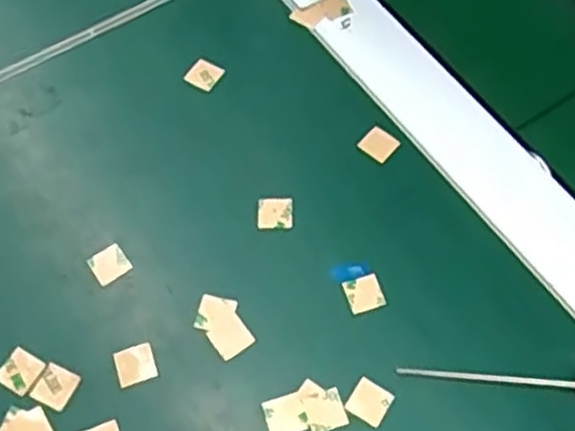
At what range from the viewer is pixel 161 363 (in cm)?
31.3

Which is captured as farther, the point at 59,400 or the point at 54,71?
the point at 54,71

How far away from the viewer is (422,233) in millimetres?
341

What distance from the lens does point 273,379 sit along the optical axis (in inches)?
12.09

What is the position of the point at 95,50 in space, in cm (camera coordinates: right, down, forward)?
(-9.9, -8.5, 39.2)

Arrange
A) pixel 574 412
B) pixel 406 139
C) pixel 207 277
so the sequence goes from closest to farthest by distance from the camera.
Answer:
1. pixel 574 412
2. pixel 207 277
3. pixel 406 139

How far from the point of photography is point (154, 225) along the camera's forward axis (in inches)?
13.32

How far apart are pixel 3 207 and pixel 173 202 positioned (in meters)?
0.078

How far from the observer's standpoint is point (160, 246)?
334 mm

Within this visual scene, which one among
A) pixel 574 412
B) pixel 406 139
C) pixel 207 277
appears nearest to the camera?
pixel 574 412

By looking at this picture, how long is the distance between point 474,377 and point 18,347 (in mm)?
189

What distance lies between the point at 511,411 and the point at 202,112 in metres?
0.200

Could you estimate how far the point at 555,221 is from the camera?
15.57 inches

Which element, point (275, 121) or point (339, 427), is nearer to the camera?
point (339, 427)

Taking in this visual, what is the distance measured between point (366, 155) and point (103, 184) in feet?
0.405

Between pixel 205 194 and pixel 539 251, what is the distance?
179 mm

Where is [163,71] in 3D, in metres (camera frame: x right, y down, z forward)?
(-0.062, -0.073, 0.381)

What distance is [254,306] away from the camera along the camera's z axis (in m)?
0.323

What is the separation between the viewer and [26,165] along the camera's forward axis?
35.6cm

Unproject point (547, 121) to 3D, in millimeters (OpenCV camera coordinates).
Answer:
(133, -48, 377)

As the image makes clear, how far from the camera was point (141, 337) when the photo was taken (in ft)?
1.038

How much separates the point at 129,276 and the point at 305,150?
0.333 ft

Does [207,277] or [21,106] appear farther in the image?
[21,106]
